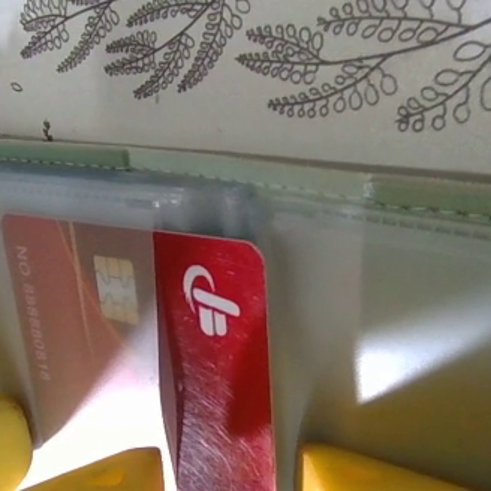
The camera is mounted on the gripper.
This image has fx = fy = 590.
Prompt: If a curtain were drawn across the photo starting from the left edge, would the card holder at x=485, y=337 be hidden before the centre is? Format: JSON
Response: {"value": "no"}

Prompt: Would turning the camera left swing it toward or away from the card holder at x=485, y=337? Format: JSON
Response: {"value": "away from"}

